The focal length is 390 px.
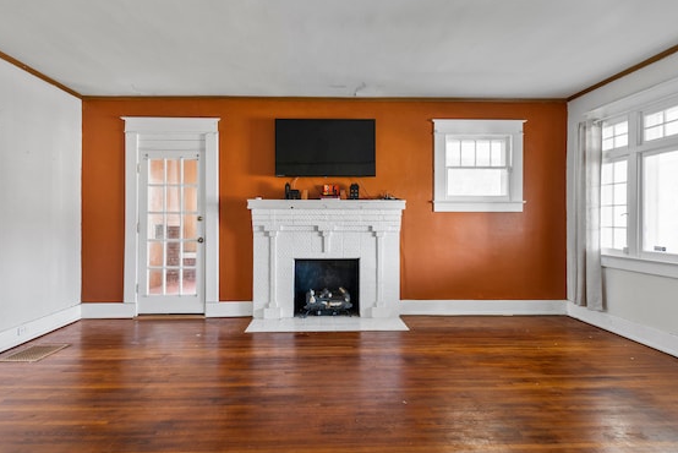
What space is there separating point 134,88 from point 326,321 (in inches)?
139

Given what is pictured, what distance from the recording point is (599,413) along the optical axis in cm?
258

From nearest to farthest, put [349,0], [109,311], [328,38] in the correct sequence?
[349,0], [328,38], [109,311]

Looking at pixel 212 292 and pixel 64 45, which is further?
pixel 212 292

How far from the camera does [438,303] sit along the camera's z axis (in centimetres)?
509

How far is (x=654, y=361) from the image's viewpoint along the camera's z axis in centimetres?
353

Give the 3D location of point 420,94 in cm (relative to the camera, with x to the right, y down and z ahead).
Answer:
(100, -162, 485)

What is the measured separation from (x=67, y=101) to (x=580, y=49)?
17.8 feet

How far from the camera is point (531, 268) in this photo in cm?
517

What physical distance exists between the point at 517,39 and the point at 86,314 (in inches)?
218

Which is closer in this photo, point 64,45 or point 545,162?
point 64,45

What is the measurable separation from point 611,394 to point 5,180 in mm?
5341

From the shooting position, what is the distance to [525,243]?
16.9ft

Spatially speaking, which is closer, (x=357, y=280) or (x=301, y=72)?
(x=301, y=72)

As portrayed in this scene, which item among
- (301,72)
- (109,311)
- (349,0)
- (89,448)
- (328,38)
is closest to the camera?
(89,448)

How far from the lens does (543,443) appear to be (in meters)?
2.24

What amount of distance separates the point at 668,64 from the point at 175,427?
495 centimetres

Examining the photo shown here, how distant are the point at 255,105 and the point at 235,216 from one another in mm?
1411

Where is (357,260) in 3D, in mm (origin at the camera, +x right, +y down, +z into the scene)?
(232, 416, 4937)

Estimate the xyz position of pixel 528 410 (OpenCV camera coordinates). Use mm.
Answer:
(1209, 1178, 2602)

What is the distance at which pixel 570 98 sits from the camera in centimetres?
502

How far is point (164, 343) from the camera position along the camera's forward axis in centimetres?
390

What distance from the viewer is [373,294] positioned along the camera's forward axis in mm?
4837
